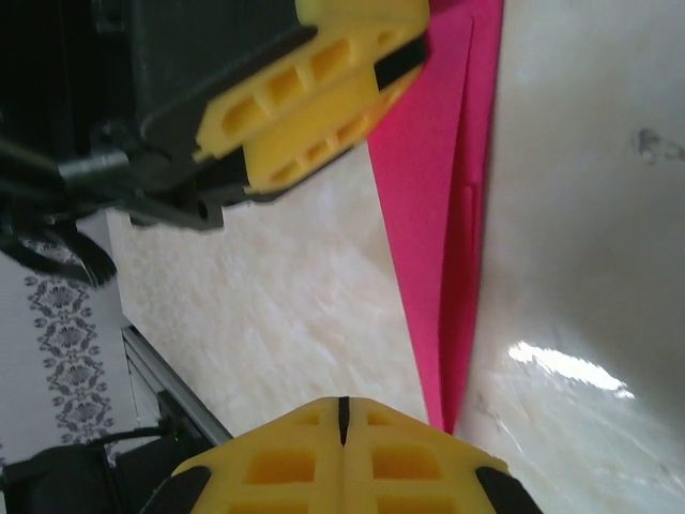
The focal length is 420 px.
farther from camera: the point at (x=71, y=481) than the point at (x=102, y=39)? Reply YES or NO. YES
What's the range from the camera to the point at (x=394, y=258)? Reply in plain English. Measured from the camera, the point at (x=394, y=258) is 13.9 cm away.
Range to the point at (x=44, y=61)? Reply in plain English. The distance from the camera to the point at (x=44, y=61) is 8.5 cm.
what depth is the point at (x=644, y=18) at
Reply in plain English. The camera sees the point at (x=644, y=18) at a depth of 7.9 cm.
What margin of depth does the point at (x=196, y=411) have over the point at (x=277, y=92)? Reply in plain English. The point at (x=196, y=411) is more remote from the camera than the point at (x=277, y=92) by 29.3 cm.
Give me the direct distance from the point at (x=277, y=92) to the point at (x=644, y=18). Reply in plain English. The point at (x=277, y=92) and the point at (x=644, y=18) are 7.3 cm apart.
